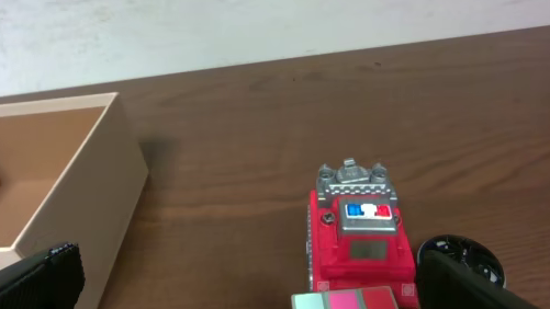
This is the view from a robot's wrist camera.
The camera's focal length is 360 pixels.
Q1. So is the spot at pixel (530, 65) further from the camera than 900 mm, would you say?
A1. no

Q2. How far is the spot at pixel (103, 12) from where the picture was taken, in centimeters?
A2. roughly 52.6 cm

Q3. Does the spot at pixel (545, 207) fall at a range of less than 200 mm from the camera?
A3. no

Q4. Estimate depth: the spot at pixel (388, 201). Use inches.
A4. roughly 8.7 in

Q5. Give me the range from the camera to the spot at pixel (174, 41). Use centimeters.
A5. roughly 56.5 cm

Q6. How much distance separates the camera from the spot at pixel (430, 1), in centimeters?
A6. roughly 57.0 cm

